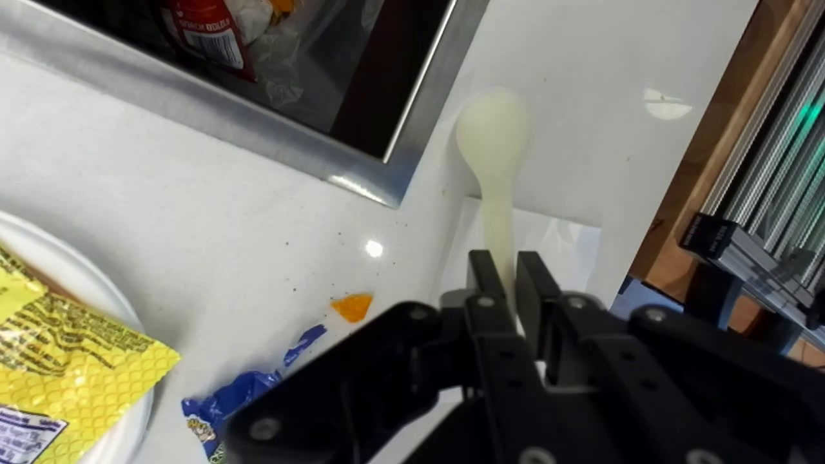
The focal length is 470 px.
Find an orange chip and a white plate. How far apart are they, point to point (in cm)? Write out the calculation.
Orange chip: pixel (352, 307), depth ~ 23.6 cm
White plate: pixel (123, 303), depth ~ 16.9 cm
Offset in the image plane ~ 7.4 cm
Depth offset = 23.6 - 16.9 = 6.7 cm
Total distance = sqrt(offset in the image plane**2 + depth offset**2) = sqrt(7.4**2 + 6.7**2) = 10.0 cm
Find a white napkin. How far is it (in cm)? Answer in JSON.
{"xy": [561, 247], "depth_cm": 29.5}
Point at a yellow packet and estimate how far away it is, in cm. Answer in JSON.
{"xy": [84, 361], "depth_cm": 16.7}
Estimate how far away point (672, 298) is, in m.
0.485
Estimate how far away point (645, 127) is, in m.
0.308
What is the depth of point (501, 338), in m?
0.104
